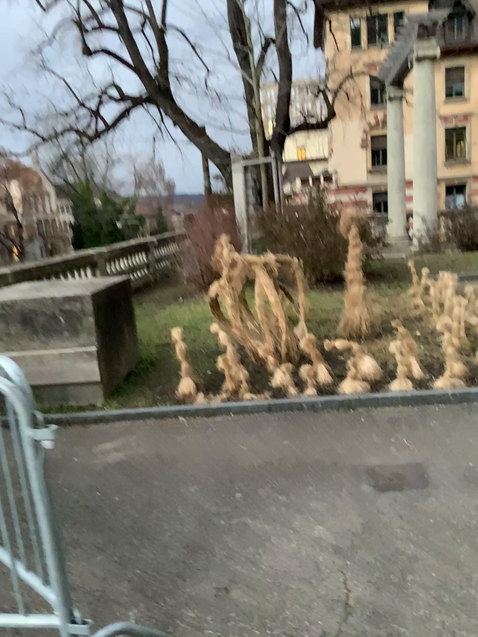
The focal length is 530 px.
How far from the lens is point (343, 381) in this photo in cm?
408

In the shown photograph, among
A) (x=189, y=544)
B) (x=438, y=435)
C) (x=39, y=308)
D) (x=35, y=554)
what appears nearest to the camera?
(x=35, y=554)

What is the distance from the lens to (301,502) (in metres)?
2.72

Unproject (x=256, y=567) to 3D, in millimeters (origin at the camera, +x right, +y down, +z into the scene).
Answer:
(78, 1086, 2242)

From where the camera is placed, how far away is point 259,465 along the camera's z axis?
3.18 meters

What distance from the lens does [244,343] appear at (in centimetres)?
466

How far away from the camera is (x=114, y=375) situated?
4.67m

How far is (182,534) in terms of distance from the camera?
253 cm

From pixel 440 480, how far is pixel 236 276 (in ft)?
8.54

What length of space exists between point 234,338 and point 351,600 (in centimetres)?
291

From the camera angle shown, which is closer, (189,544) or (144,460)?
(189,544)

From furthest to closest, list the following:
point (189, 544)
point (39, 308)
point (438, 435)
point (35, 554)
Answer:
1. point (39, 308)
2. point (438, 435)
3. point (189, 544)
4. point (35, 554)

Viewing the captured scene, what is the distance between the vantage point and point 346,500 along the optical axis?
8.87 ft

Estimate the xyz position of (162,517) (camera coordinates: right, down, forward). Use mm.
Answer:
(-388, 1052, 2697)

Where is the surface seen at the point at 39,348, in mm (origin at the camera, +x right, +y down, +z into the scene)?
(-1652, 308, 4406)

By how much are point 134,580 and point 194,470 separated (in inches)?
38.8

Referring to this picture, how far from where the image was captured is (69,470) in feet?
11.0

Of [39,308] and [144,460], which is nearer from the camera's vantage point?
[144,460]

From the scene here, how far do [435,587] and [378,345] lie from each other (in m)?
2.55

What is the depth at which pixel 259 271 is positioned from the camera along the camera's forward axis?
186 inches

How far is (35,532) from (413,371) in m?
3.05

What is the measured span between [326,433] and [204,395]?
1.19m

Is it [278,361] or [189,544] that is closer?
[189,544]
